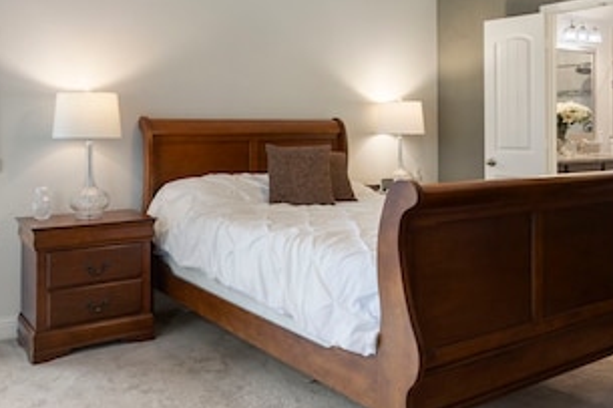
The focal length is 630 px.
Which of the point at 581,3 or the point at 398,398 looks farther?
the point at 581,3

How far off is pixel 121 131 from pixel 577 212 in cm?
252

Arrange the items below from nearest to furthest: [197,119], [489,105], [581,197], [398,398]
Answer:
[398,398], [581,197], [197,119], [489,105]

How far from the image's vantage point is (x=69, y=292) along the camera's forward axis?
3.22 m

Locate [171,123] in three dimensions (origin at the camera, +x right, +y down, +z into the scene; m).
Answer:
(-0.86, -0.51, 3.87)

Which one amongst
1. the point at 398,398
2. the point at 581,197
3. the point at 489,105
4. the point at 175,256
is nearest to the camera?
the point at 398,398

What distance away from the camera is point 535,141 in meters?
4.77

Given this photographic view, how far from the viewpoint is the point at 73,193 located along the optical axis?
11.9ft

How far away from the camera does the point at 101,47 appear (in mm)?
3645

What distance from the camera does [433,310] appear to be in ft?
7.06

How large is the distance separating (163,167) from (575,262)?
235 centimetres

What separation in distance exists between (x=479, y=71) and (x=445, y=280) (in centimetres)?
344

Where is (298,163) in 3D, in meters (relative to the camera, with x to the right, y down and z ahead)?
(-0.06, -0.26, 3.85)

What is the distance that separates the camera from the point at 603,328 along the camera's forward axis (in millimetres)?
2818

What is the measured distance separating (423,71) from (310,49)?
1.23m

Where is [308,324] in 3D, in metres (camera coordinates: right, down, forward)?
(0.00, 0.44, 2.40)

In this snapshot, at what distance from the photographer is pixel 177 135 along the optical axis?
3890 mm

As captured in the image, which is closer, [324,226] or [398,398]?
[398,398]

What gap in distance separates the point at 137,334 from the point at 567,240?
2.21 m

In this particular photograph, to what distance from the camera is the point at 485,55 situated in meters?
5.02

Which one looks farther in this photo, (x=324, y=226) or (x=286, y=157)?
(x=286, y=157)

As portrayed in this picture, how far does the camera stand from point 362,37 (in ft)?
16.3

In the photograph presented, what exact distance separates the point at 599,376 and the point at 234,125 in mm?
2473
